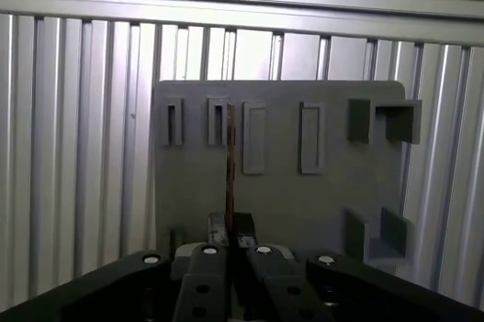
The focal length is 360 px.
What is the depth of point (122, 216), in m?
0.314
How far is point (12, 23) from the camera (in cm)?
29.7
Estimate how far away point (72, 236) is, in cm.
31.4
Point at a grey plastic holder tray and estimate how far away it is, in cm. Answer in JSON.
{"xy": [319, 143], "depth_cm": 29.1}
